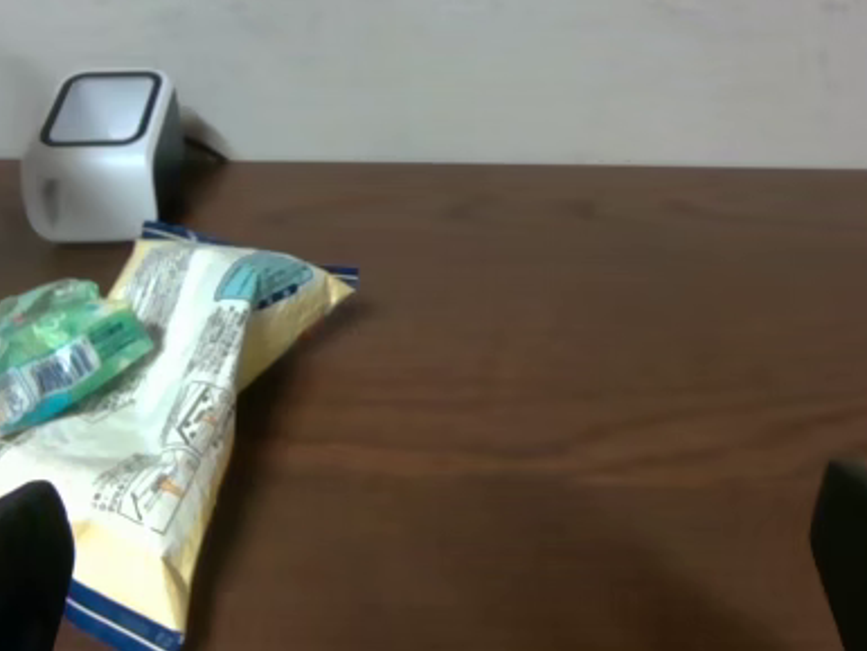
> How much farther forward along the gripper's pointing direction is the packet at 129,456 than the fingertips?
5.7 in
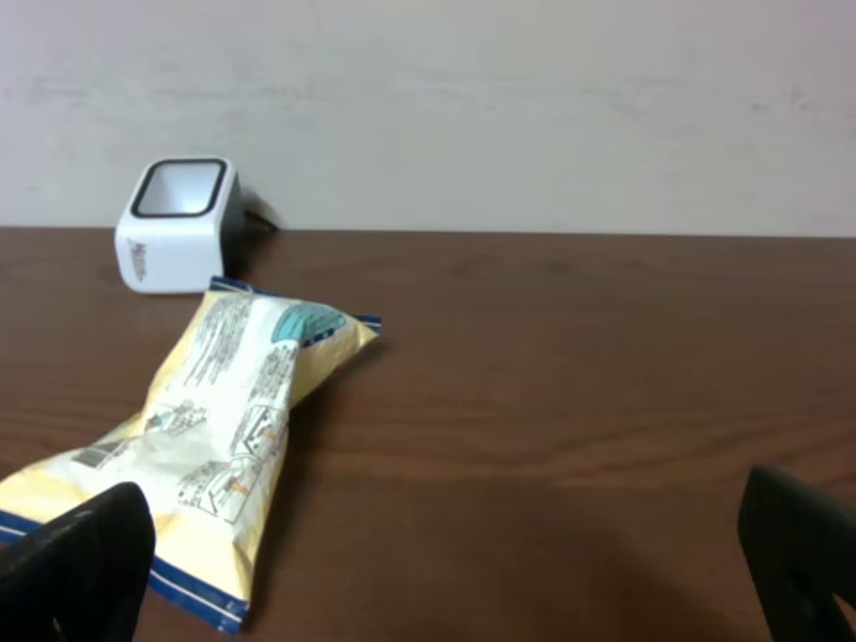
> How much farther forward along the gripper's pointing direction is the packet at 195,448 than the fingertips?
6.2 in
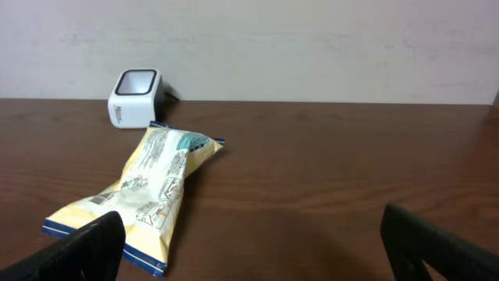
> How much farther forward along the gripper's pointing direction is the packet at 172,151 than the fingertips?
8.7 in
